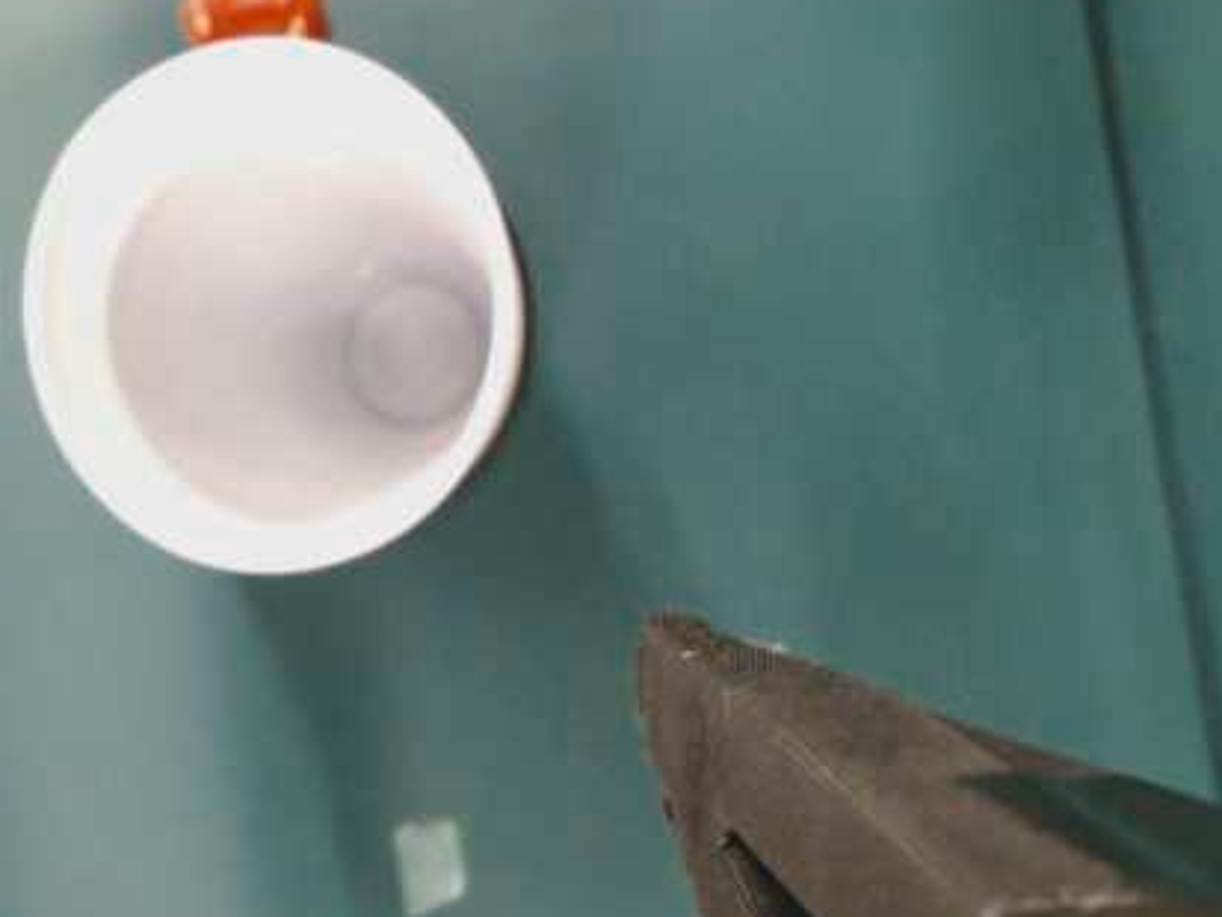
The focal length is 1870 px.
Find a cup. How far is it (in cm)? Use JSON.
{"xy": [276, 306], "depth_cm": 32.5}
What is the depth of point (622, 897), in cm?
35.8
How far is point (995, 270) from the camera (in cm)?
35.2
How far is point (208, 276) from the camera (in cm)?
30.3
